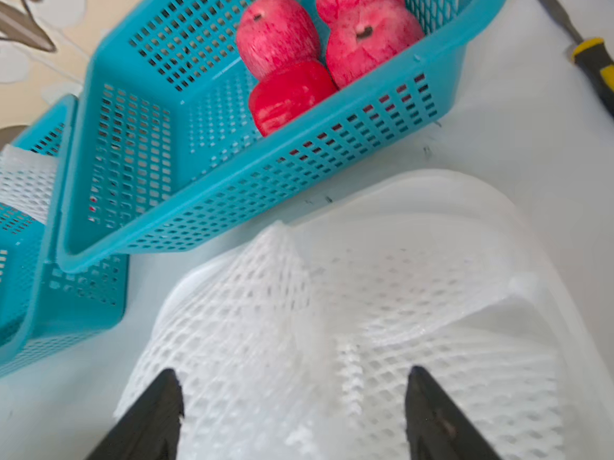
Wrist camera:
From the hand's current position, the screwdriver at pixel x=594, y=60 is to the right.
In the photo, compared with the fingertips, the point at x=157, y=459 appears lower.
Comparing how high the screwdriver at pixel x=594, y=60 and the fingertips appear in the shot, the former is higher.
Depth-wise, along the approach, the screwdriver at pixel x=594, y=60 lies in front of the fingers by 6.3 inches.
